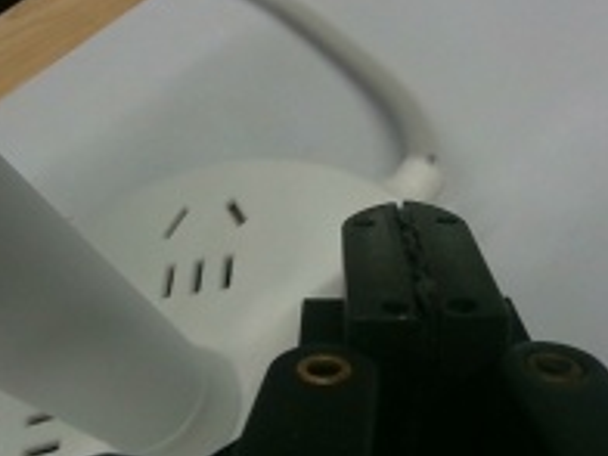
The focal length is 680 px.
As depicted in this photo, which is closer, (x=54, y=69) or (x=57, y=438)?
(x=57, y=438)

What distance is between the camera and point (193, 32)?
236 millimetres

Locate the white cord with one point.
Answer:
(299, 20)

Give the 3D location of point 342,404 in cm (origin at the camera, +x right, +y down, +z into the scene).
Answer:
(0.4, 1.8, 6.7)

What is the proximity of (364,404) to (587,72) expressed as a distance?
0.451ft

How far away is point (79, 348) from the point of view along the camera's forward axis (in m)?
0.088

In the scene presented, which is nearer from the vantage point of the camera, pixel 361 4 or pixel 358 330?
pixel 358 330

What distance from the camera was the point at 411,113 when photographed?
0.598 feet

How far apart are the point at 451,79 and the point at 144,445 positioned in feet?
0.430

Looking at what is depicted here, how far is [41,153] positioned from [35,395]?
152 mm

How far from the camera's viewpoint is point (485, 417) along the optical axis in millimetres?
79

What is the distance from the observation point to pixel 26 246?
76mm

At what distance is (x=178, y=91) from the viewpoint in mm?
222

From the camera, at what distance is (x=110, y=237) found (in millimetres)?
151

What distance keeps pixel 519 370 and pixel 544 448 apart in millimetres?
12

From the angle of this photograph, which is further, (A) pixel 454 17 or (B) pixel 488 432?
(A) pixel 454 17

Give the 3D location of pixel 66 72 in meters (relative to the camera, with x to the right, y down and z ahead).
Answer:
(-0.086, -0.056, 0.249)

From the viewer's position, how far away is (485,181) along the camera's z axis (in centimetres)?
16.3
